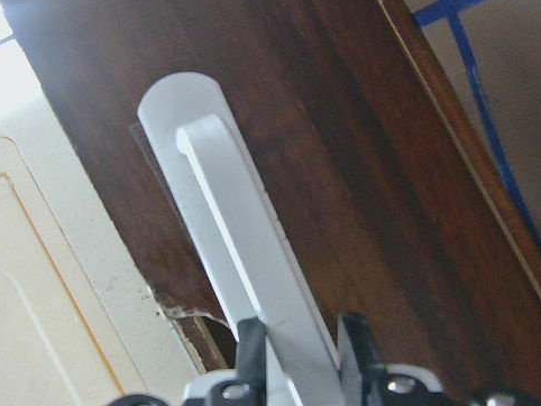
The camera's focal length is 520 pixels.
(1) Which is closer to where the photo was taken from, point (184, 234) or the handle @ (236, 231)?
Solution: handle @ (236, 231)
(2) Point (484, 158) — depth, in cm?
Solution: 30.5
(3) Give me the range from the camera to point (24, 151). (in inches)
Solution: 10.9
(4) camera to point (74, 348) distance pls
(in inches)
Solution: 10.9
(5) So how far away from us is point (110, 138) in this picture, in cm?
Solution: 19.1
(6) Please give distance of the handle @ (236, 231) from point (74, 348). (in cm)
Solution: 17.4
